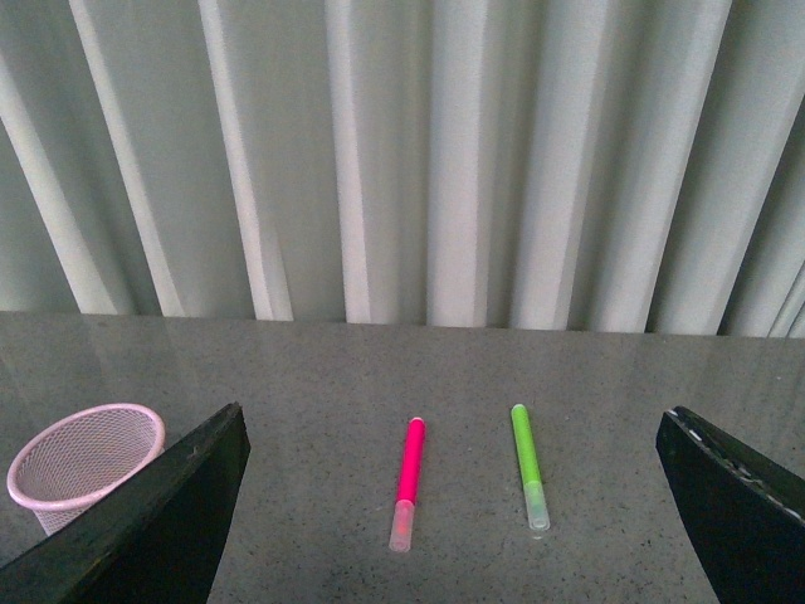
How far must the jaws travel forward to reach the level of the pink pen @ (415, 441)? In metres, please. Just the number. 0.256
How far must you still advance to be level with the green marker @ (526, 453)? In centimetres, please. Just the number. 24.2
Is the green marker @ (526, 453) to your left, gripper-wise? no
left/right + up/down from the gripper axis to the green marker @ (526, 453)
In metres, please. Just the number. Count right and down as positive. (0.100, 0.262)
